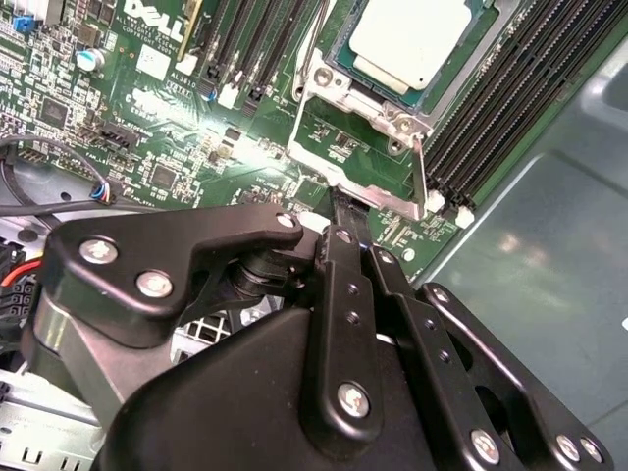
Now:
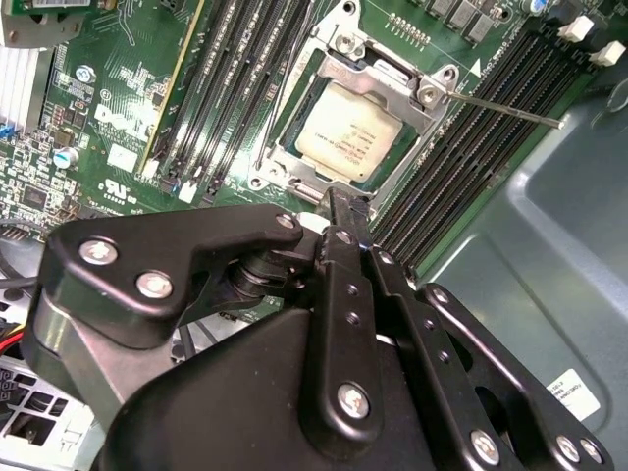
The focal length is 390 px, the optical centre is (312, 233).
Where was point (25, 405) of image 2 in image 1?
hidden
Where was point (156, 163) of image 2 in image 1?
[194, 59]
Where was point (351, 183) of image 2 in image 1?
[408, 91]
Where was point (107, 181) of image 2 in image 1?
[135, 91]
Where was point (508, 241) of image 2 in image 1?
[588, 151]
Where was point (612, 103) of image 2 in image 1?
out of view
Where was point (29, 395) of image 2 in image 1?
hidden
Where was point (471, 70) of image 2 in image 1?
out of view
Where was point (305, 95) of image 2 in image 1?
out of view
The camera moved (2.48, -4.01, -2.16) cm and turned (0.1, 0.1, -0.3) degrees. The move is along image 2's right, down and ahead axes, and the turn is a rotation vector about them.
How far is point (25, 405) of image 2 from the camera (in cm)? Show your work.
In image 1: hidden, so can't triangulate
Depth ≈ 21.4 cm
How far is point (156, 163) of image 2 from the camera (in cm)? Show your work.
In image 1: (194, 59)
Lens distortion: small
With the camera's turn undone = (194, 59) rotated by (-0.1, -0.1, 0.3) degrees = (194, 59)
Parallax in y = 59 - 163 = -104 px
Pixels from centre = 59 - 233 = -174 px
Depth = (focal length * move down - pixels from centre * move ahead) / parallax = (390 * (-4.01) - (-174) * (-2.16)) / (-104) = (-1563.9 - 375.84) / (-104) = -1939.74 / (-104) = 18.7 cm
